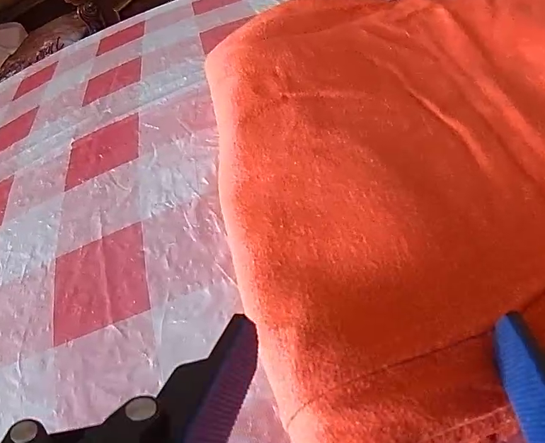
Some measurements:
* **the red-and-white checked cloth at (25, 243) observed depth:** 252 mm
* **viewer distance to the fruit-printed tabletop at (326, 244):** Can't see any fruit-printed tabletop
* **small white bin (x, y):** Not in view
